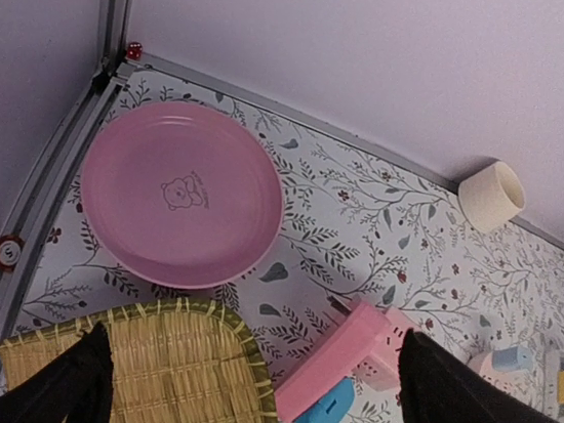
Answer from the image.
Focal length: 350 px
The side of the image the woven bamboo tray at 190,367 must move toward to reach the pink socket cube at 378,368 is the right.
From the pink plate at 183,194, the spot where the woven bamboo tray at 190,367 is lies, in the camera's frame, 0.7 inches to the right, 5.6 inches down and 3.2 inches back.
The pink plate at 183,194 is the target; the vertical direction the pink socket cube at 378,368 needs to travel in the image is up.
